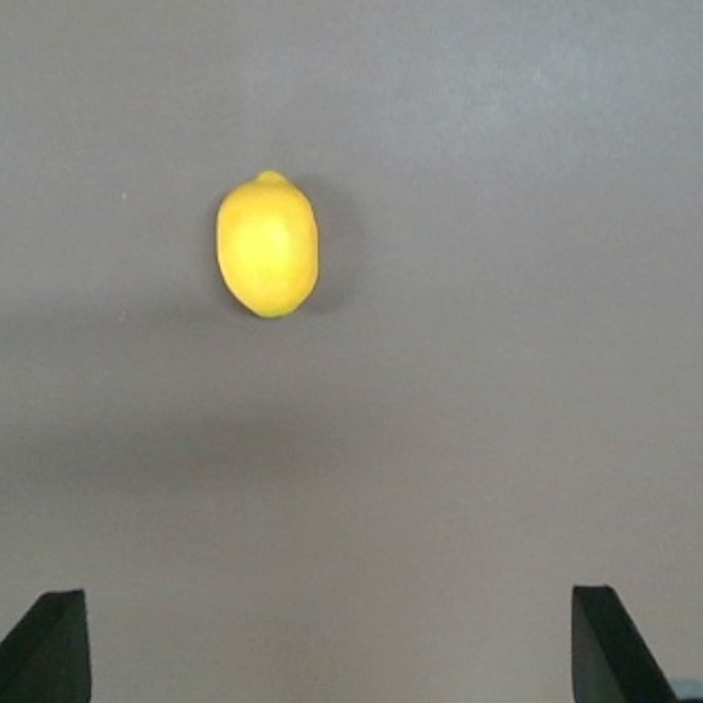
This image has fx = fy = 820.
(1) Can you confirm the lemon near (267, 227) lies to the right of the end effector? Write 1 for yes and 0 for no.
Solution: 0
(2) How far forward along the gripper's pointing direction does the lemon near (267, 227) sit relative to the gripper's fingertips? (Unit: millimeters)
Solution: 342mm.
